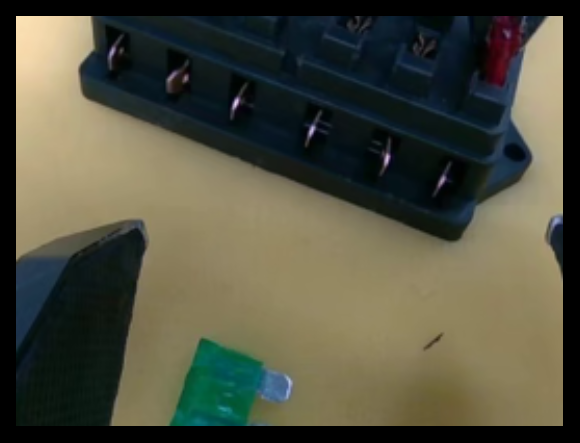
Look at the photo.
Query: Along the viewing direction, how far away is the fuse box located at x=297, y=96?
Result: 0.128 m from the camera.
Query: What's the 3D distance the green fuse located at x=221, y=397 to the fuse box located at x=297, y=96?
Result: Close to 0.062 m.
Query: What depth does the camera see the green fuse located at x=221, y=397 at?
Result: 0.108 m or so.
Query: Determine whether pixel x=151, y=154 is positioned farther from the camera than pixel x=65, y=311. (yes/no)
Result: Yes
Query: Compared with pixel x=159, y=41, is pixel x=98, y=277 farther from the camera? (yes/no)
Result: No
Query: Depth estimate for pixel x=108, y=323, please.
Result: Close to 0.087 m.
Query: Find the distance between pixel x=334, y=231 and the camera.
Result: That's 0.136 m.
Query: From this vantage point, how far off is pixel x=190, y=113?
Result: Around 0.139 m.
